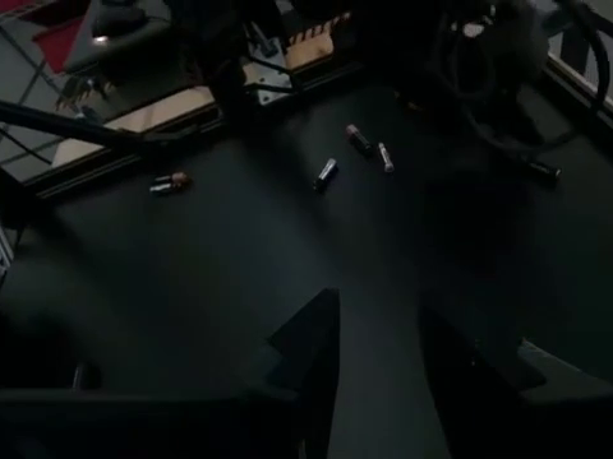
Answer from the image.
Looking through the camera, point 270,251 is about 44.7 centimetres away.
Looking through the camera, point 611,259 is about 31.5 centimetres away.
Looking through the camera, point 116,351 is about 43.6 centimetres away.
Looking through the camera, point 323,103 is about 58.2 centimetres away.
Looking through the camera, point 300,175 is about 50.5 centimetres away.
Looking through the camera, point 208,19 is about 49.5 centimetres away.
